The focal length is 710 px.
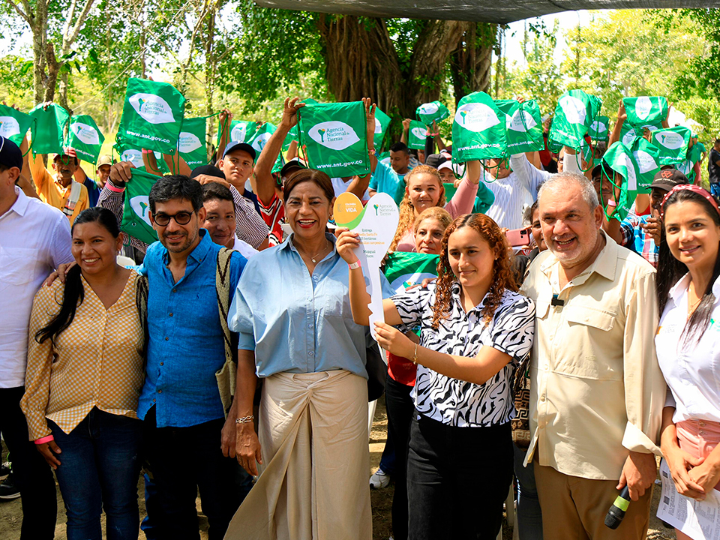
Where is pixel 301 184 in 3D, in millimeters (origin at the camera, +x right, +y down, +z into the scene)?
(-238, -344, 2868)

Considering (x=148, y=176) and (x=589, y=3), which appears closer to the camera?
(x=148, y=176)

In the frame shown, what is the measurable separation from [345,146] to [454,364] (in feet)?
7.81

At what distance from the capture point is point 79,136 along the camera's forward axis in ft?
18.5

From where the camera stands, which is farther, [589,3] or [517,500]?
[589,3]

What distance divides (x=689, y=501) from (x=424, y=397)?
978 millimetres

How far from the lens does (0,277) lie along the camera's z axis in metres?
3.12

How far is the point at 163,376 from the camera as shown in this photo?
293 cm

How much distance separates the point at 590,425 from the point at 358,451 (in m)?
0.95

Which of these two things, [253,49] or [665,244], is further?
[253,49]

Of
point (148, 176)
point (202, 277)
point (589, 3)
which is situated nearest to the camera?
point (202, 277)

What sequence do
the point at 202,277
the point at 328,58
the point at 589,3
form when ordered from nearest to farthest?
the point at 202,277, the point at 589,3, the point at 328,58

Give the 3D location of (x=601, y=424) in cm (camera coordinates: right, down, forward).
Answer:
(84, 54, 246)

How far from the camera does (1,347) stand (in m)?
3.07

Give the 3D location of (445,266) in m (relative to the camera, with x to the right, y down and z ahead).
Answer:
(0.34, -0.01, 2.82)

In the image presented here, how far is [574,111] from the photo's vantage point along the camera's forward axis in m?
5.26

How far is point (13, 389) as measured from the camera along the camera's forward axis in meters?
3.12

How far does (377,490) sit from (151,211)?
224 cm

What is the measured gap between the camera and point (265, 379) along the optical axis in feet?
9.73

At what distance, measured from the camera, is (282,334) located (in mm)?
2827

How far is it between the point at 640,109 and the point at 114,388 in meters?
4.81

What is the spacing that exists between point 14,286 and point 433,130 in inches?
207

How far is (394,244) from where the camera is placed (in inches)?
158
